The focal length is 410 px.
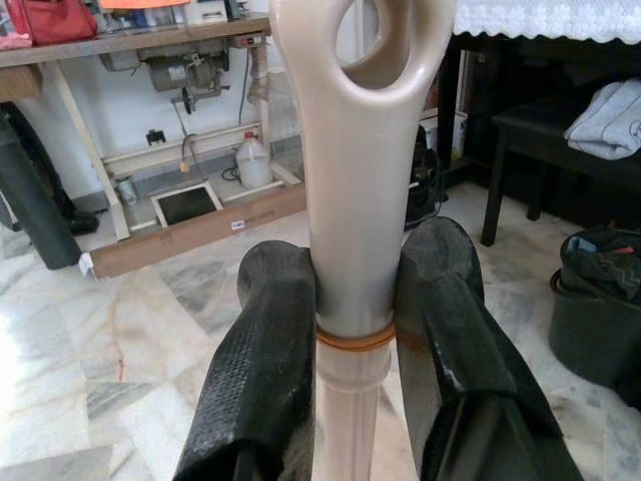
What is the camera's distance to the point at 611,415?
893 millimetres

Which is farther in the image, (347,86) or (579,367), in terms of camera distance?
(579,367)

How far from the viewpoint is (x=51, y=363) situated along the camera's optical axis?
1.141 m

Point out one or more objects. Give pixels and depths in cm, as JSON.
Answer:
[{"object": "broom handle", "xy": [351, 200], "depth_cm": 7.8}]

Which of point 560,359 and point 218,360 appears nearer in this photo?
point 218,360

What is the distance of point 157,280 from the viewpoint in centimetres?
140.5

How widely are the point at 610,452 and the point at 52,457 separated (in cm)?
119.8

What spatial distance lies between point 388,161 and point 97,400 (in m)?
1.192

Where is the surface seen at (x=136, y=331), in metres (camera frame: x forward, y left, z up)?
(1.213, 0.553, -0.277)

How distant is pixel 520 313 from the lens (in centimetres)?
114.2

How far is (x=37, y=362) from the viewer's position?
1146mm

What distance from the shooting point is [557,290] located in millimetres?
933

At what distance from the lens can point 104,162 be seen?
1.670 m

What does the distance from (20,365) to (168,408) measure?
0.498m

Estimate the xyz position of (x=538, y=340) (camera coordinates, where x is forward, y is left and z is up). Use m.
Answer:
(1.060, -0.561, -0.266)

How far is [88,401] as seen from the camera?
1.027m

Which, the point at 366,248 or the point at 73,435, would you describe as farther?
the point at 73,435

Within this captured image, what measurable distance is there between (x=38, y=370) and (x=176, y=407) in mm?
449
